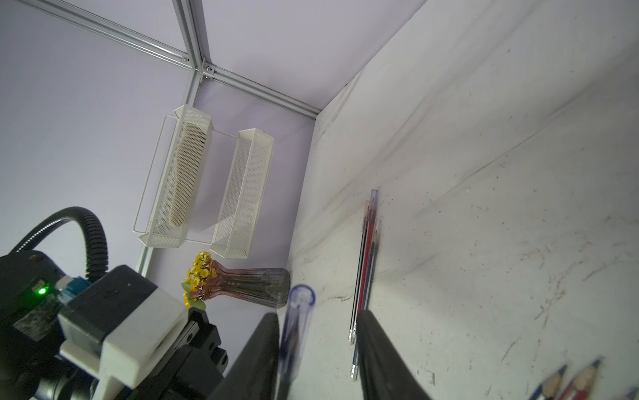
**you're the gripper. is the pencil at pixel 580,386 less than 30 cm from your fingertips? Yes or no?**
yes

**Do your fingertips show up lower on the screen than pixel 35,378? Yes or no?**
no

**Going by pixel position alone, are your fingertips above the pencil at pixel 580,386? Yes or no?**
yes

